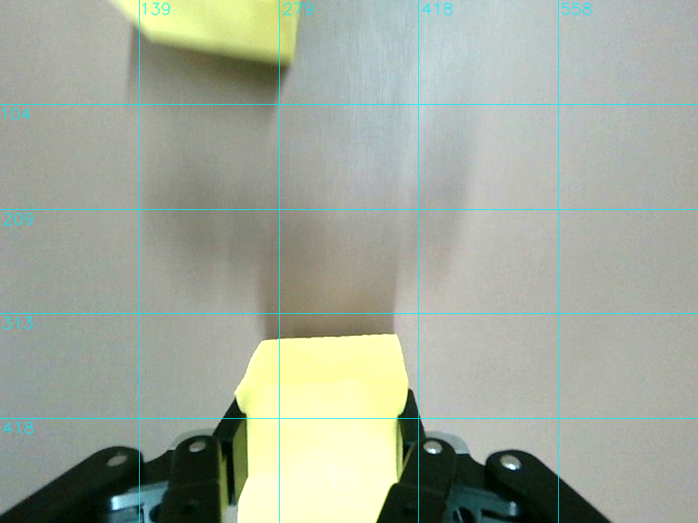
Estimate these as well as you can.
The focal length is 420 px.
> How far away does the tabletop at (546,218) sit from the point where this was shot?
7.8 in.
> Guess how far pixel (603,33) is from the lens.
7.4 in.
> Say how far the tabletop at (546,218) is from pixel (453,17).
3.9 in.
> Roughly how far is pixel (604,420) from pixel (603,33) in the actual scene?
7.3 in.
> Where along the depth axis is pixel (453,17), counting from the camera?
7.2 in.
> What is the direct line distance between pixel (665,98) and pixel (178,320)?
9.7 in.
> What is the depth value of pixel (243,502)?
5.1 in.
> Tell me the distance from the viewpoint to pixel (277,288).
7.8 in.
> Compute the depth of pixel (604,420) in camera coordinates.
8.4 in.
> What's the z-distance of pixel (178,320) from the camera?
7.8 in.
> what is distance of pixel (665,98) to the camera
7.6 in.
